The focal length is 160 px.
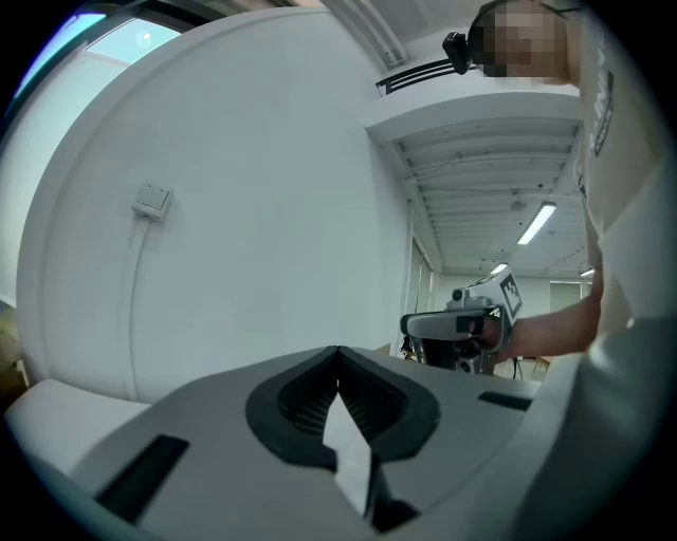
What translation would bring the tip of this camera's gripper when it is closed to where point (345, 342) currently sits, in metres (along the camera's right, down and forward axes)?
(0.030, 0.351, 0.729)

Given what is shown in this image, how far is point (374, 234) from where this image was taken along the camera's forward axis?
108.5cm

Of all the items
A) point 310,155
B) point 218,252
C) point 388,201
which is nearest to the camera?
point 218,252

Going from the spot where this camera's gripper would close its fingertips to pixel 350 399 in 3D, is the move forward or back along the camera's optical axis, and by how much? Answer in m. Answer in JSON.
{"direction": "back", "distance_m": 0.023}

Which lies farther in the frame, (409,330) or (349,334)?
(349,334)

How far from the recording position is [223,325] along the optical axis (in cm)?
38.5

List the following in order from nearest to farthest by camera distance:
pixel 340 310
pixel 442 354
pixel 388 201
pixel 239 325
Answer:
pixel 442 354 < pixel 239 325 < pixel 340 310 < pixel 388 201

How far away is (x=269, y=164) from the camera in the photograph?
0.470 metres

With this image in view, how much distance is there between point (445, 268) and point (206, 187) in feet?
18.017

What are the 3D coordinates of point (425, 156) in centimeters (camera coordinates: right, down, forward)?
(89.6, -116.8, 131.5)

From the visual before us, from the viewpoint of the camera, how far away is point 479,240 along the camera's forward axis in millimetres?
2540

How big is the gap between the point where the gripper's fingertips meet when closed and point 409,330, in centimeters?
10.7

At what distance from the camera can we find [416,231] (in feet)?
7.923

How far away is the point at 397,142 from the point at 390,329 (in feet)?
5.769

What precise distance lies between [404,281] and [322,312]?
1.236 metres

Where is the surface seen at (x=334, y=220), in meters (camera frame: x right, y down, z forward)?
(-0.018, -0.242, 0.748)

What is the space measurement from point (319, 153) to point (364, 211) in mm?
440

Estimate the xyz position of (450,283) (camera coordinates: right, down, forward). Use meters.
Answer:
(3.370, 0.407, 4.245)

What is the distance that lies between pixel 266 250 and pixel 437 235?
327.9 cm

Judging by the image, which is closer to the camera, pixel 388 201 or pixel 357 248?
pixel 357 248

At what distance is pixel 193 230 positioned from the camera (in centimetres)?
32.0

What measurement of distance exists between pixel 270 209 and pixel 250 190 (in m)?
0.090

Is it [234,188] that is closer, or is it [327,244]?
[234,188]

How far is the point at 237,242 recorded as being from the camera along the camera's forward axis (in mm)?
417

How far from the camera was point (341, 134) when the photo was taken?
2.508 feet

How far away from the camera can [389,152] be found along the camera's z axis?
1202 mm

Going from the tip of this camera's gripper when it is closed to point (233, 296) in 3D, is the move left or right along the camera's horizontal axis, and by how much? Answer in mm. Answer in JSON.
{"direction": "left", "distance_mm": 312}
